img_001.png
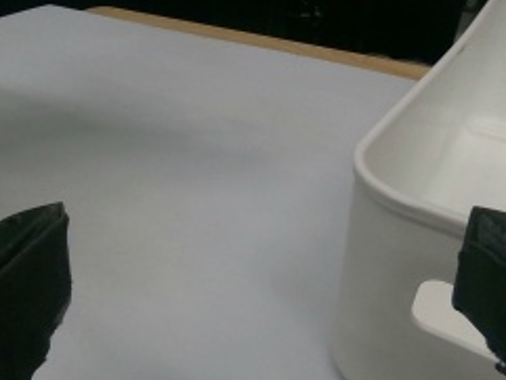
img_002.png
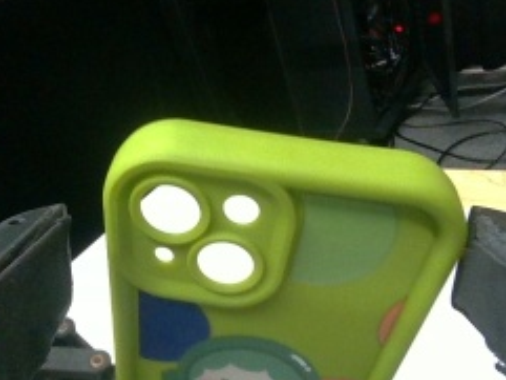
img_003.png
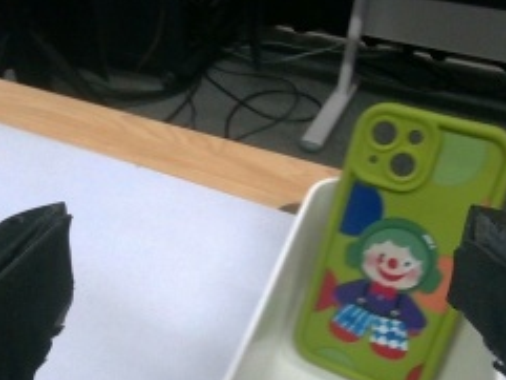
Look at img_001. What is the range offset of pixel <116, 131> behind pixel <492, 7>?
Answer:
6.0 centimeters.
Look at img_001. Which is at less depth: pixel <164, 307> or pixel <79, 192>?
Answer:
Pixel <164, 307>.
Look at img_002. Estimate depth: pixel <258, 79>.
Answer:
165.1 centimeters.
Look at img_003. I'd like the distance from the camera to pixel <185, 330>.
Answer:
28.5 centimeters.
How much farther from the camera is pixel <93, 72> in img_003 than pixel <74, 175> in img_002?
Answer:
35.0 centimeters.
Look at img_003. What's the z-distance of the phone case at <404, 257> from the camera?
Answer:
24.2 centimeters.
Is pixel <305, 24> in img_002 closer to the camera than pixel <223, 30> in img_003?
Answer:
Yes.
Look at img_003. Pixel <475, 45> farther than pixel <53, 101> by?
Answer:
97.0 centimeters.
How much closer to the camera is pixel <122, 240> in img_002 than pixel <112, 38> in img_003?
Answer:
148.1 centimeters.
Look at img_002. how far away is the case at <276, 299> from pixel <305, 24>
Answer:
155.6 centimeters.
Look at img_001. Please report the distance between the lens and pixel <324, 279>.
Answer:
22.2 centimeters.
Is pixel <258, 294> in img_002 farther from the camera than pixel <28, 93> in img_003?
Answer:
No.
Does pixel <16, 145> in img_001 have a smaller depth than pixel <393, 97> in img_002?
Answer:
Yes.
